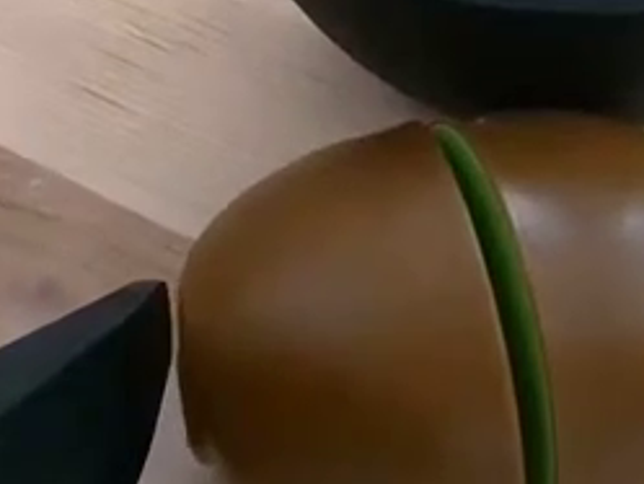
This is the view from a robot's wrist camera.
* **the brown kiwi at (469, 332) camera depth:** 77 mm
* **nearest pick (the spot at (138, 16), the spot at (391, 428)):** the spot at (391, 428)
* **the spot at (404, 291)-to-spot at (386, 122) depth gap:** 64 mm
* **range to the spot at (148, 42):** 156 mm
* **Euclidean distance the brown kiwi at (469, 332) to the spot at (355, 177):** 20 mm
